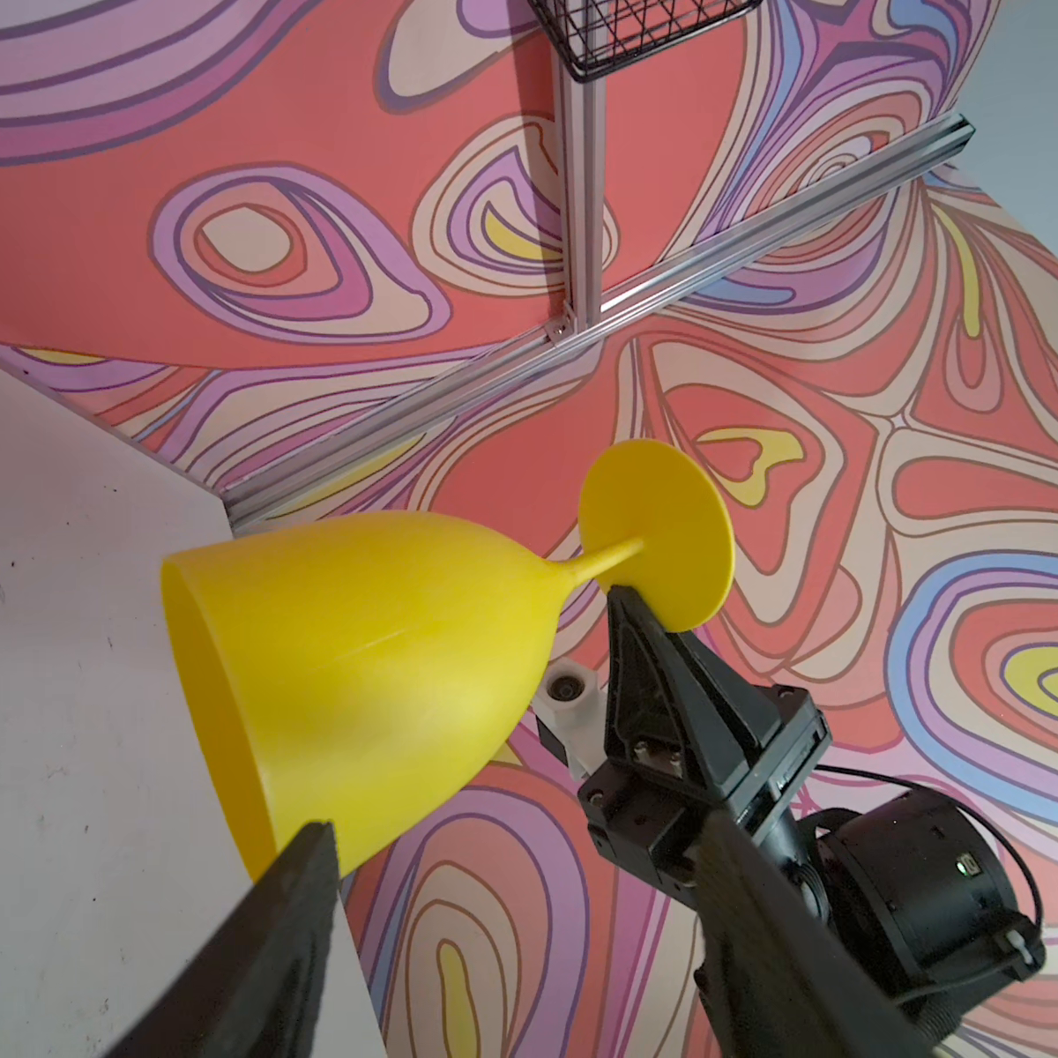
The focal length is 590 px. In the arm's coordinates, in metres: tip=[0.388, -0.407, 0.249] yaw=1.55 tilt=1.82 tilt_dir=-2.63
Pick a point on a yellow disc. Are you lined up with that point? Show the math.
Yellow disc: pixel (647, 494)
Where the gripper would land if lowered straight down: left of the image
Gap right in the image ≈ -0.043 m (measured in the arm's xy plane; from this camera angle, the point appears right of the landing spot)
Gap up in the image ≈ 0.129 m
Image right, in the arm's axes = (cos(yaw), sin(yaw)) = (cos(1.55), sin(1.55)) = (0.021, 1.000)
Image up, in the arm's axes = (-sin(yaw), cos(yaw)) = (-1.000, 0.021)
Move = gap right × image right + gap up × image up = -0.043 × (0.021, 1.000) + 0.129 × (-1.000, 0.021) = (-0.130, -0.040) m
New position = tip + move = (0.388, -0.407) + (-0.130, -0.040) = (0.258, -0.447) m
Length of the move = √((-0.130)² + (-0.040)²) = 0.136 m
Lined up (within 0.02 m)? 0.136 ≥ 0.02, so no
